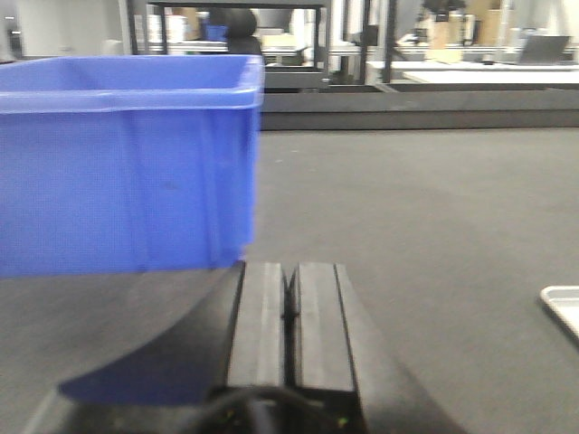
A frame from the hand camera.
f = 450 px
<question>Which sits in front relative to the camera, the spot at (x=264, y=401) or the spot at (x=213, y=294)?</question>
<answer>The spot at (x=264, y=401).</answer>
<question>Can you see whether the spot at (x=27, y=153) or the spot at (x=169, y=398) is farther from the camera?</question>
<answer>The spot at (x=27, y=153).</answer>
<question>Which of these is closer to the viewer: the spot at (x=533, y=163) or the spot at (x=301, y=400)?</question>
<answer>The spot at (x=301, y=400).</answer>
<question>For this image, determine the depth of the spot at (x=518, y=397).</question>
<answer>282 mm.</answer>
